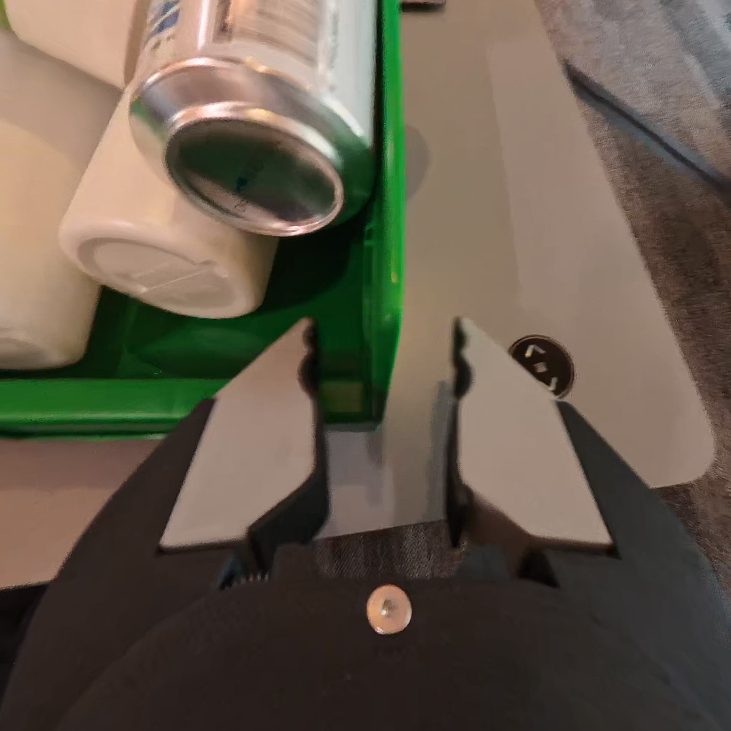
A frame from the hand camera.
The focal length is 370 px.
Query: Give me the range from the camera to the spot at pixel (51, 279). Reply in plain English.
Result: 14.2 cm from the camera.
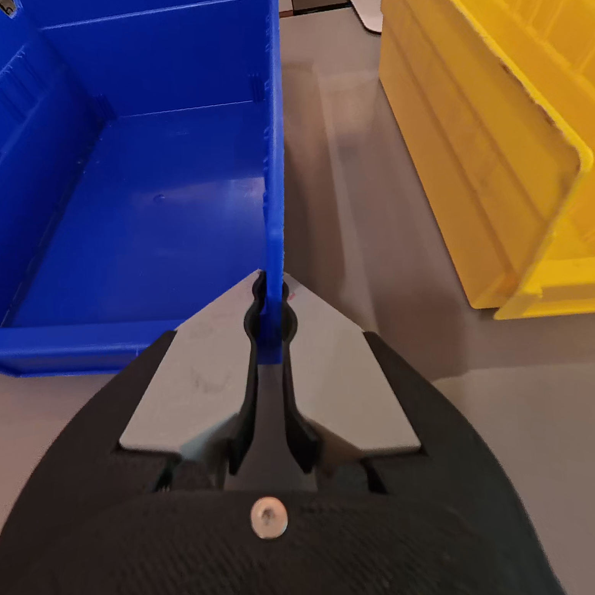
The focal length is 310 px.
Query: Give me the range from the camera to the spot at pixel (358, 457). Reply in plain English.
Result: 6.4 cm from the camera.
